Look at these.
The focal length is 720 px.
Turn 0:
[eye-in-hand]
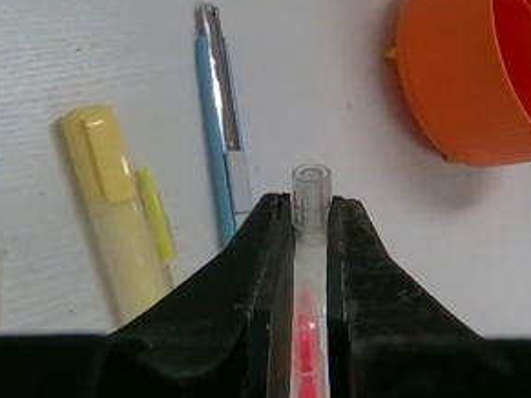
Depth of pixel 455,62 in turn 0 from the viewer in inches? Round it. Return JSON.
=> {"estimate_in": 16}
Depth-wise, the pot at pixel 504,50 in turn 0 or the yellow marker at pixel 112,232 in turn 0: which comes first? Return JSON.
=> {"estimate": "yellow marker"}
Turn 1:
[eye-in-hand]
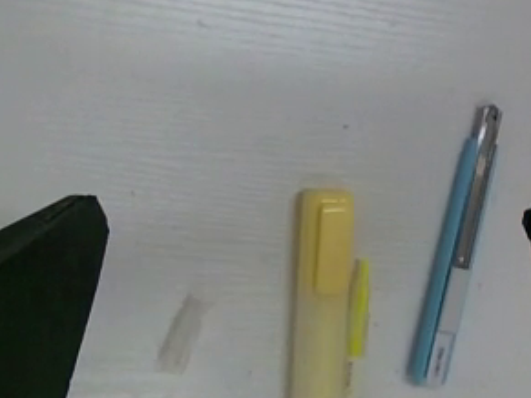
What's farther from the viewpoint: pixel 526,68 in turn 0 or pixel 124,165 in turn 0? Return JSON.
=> {"estimate": "pixel 526,68 in turn 0"}
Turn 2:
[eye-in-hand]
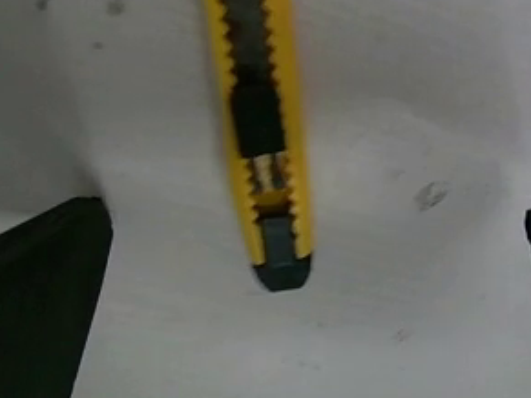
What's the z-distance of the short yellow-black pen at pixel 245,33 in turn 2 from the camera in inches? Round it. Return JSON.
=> {"estimate_in": 5}
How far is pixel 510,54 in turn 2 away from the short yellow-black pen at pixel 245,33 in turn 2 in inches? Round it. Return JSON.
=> {"estimate_in": 2}
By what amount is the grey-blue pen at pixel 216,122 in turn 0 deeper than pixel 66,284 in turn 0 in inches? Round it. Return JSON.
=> {"estimate_in": 2}
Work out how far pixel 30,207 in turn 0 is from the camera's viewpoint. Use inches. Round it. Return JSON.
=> {"estimate_in": 12}
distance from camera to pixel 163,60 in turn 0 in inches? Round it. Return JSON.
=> {"estimate_in": 14}
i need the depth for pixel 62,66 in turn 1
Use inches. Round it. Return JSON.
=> {"estimate_in": 11}
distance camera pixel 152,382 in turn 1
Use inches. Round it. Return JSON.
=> {"estimate_in": 12}
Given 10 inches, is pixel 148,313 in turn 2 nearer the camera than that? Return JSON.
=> {"estimate": true}
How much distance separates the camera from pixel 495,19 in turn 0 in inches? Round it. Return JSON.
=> {"estimate_in": 17}
